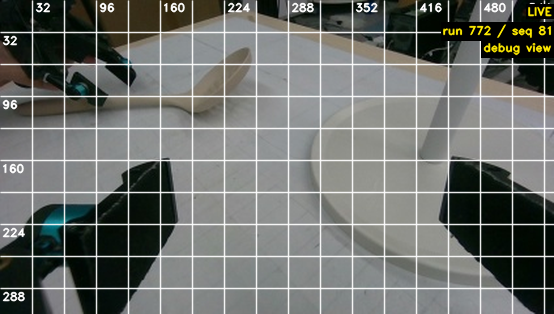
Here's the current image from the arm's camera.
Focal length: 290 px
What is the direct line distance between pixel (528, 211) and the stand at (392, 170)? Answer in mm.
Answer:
172 millimetres
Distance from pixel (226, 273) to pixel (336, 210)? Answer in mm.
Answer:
89 millimetres
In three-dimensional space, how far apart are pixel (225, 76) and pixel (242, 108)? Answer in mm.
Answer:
58 millimetres
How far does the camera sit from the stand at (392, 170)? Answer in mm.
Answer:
233 millimetres
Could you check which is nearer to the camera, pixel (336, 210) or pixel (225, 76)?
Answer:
pixel (336, 210)
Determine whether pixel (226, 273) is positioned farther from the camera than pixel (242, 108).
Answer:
no
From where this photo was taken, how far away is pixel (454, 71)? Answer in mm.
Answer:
192 millimetres
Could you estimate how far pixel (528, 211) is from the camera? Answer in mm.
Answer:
64 millimetres
